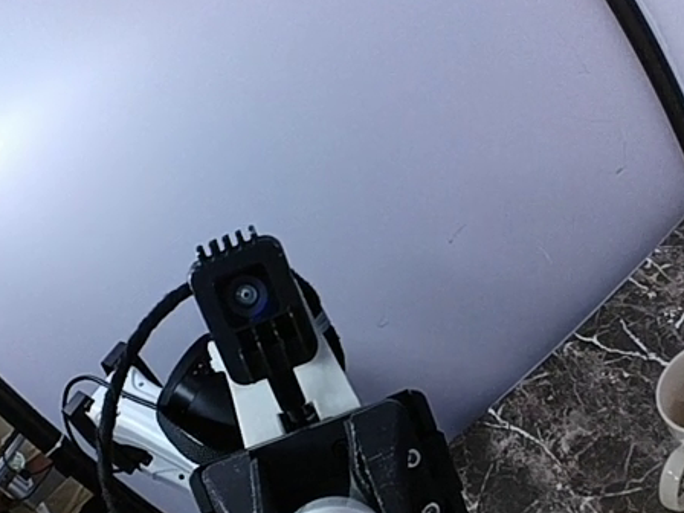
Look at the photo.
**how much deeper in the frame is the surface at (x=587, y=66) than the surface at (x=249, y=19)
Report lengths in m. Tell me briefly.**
0.099 metres farther.

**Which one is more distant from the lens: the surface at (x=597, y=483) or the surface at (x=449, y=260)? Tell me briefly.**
Looks like the surface at (x=449, y=260).

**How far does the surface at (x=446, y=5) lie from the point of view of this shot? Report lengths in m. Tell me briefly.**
Close to 0.599 metres.

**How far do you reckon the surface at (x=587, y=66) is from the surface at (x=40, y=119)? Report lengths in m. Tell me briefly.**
I'd say 0.716 metres.

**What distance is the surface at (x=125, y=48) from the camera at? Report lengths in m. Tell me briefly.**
It's 0.533 metres away.

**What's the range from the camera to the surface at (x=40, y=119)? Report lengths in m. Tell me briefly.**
0.529 metres, roughly.

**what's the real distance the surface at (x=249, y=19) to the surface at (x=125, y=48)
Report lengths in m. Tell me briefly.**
It's about 0.146 metres.

